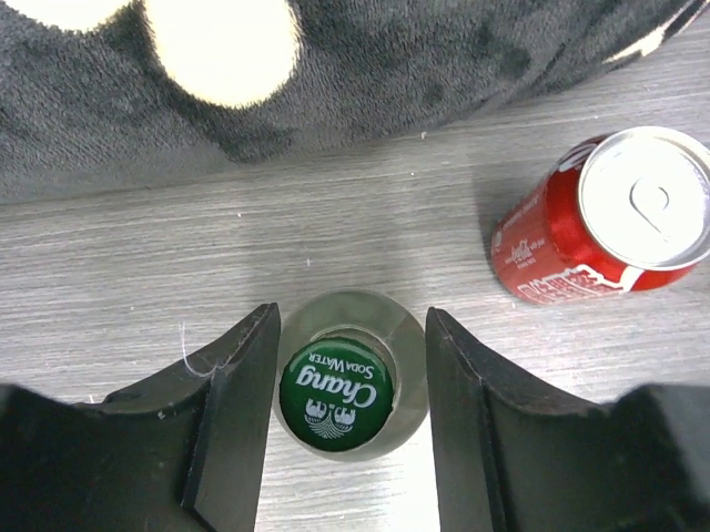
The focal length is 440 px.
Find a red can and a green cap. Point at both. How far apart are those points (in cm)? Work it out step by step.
Red can: pixel (615, 222), depth ≈ 15.6 cm
Green cap: pixel (336, 390), depth ≈ 10.3 cm
Gap across the image ≈ 10.9 cm
Depth gap = 15.6 - 10.3 = 5.3 cm
Distance = sqrt(gap across the image^2 + depth gap^2) = sqrt(10.9^2 + 5.3^2) = 12.1 cm
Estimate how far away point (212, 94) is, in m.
0.144
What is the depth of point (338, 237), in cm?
27.7
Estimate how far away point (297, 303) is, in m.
0.273
